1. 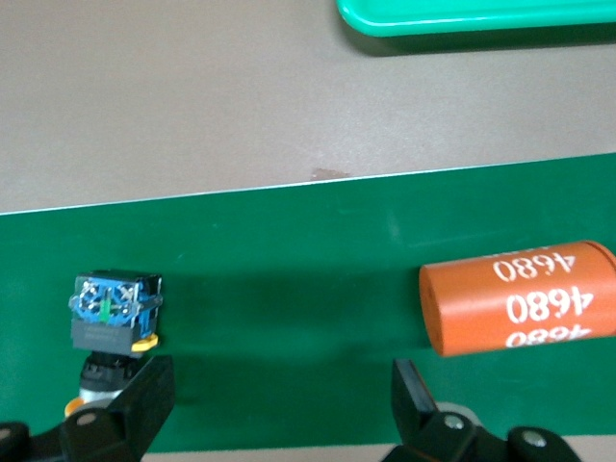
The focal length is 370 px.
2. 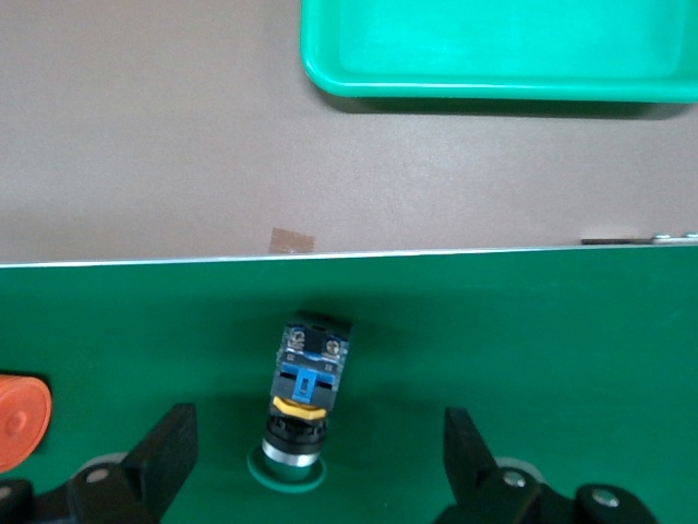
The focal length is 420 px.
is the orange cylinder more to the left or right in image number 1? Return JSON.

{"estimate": "right"}

